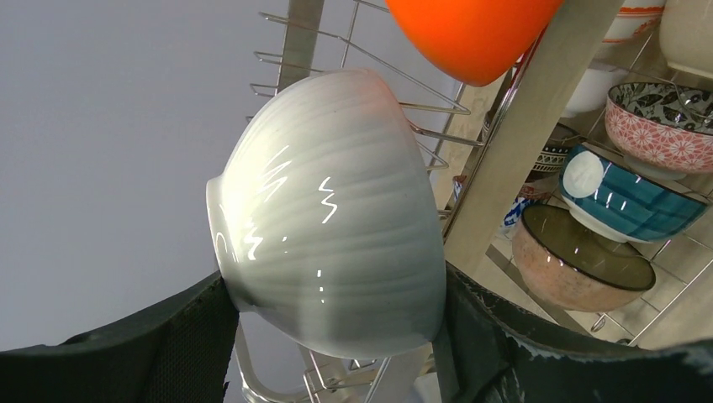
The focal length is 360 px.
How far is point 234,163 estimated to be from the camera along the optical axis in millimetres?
114

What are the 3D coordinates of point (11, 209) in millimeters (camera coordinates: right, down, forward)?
(-457, 6, 466)

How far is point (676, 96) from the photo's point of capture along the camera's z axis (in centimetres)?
33.2

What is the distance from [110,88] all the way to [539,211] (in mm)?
539

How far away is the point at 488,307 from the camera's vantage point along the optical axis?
92 millimetres

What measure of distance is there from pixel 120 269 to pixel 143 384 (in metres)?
0.593

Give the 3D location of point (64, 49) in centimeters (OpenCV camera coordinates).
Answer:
(-35.1, -18.3, 42.1)

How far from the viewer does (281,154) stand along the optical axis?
101 mm

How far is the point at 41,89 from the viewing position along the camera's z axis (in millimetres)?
428

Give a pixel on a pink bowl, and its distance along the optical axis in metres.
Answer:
(664, 138), 0.267 metres

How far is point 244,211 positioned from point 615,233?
1.089 ft

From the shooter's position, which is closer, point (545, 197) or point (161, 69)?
point (545, 197)

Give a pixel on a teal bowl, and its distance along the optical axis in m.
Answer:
(631, 202), 0.288 m

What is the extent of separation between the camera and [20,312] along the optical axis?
0.525 m

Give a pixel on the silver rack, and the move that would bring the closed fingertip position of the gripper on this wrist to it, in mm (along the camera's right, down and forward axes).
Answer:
[538, 126], offset (72, -54, -18)

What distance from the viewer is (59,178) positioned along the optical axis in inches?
18.56

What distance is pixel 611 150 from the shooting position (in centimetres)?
37.4

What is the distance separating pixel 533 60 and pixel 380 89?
49 mm

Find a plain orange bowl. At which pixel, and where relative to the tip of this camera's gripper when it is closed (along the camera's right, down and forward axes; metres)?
(471, 34), offset (0.037, -0.070, -0.053)

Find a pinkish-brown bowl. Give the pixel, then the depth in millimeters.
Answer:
(572, 281), 317 millimeters

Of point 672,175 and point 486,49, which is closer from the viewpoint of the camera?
point 486,49

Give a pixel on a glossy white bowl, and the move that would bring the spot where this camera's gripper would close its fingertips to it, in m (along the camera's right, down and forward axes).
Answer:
(328, 211), offset (-0.001, -0.023, -0.052)

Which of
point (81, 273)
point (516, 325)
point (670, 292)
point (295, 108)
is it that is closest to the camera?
point (516, 325)
